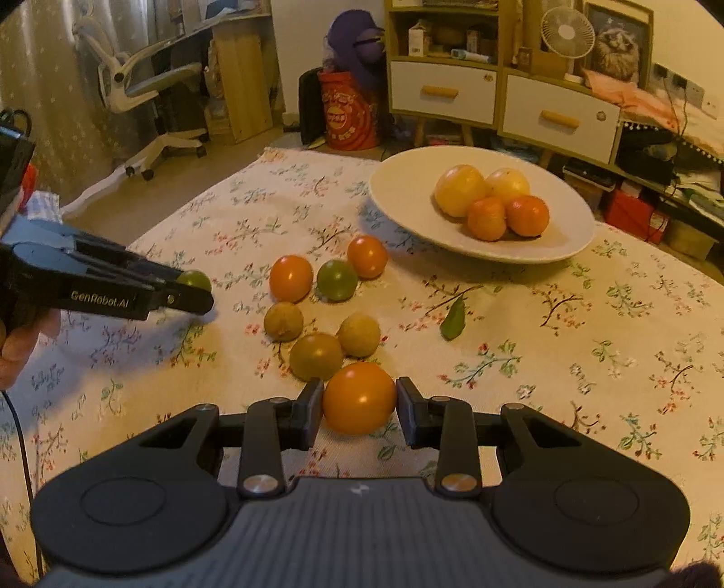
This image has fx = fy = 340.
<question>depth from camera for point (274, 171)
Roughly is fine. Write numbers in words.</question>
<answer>Forty-one centimetres.</answer>
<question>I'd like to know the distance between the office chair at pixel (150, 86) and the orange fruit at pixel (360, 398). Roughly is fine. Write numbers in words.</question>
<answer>One hundred seventy-seven centimetres.</answer>
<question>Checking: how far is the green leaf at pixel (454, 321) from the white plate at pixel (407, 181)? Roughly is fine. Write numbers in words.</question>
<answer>Sixteen centimetres.</answer>
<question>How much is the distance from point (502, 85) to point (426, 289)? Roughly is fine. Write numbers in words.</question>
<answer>Ninety-two centimetres.</answer>
